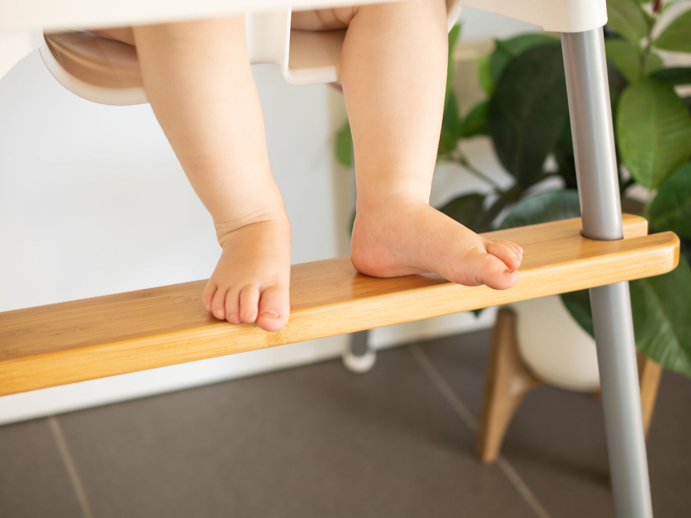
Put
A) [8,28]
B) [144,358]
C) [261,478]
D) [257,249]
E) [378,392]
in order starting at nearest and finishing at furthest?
[8,28]
[144,358]
[257,249]
[261,478]
[378,392]

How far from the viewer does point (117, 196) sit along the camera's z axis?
1.01m

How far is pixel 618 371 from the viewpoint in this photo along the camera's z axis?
1.95ft

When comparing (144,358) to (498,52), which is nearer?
(144,358)

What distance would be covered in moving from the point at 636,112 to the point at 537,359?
40 cm

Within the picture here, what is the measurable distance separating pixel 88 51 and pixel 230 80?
0.50 ft

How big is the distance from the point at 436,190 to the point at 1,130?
2.43ft

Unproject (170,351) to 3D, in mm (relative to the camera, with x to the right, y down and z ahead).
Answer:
(-123, 65, 449)

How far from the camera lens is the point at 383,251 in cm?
54

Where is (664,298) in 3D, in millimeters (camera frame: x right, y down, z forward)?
(390, 48, 796)

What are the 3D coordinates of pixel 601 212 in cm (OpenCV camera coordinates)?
(23, -4, 58)

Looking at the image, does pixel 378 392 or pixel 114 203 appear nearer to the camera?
pixel 114 203

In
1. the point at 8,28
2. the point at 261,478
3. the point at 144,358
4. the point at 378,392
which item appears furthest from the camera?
the point at 378,392

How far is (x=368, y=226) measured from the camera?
0.56 m

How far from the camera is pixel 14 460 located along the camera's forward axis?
1.02 metres

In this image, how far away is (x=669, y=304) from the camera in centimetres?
79

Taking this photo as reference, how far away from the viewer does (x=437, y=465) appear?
1.04m

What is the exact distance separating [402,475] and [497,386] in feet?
0.67

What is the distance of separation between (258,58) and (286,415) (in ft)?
2.33

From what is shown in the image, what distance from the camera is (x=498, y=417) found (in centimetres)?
103

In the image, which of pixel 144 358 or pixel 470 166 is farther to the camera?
pixel 470 166

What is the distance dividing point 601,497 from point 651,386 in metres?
0.19

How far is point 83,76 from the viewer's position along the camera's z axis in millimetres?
558
